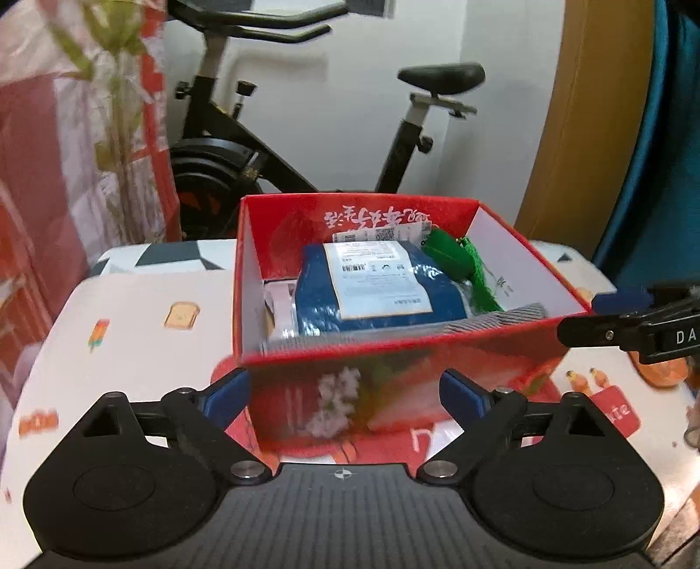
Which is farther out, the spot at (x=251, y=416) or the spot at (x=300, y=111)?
spot at (x=300, y=111)
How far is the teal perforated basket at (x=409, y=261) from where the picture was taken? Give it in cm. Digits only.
Not found.
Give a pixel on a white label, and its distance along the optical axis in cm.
(x=376, y=288), 32.0 cm
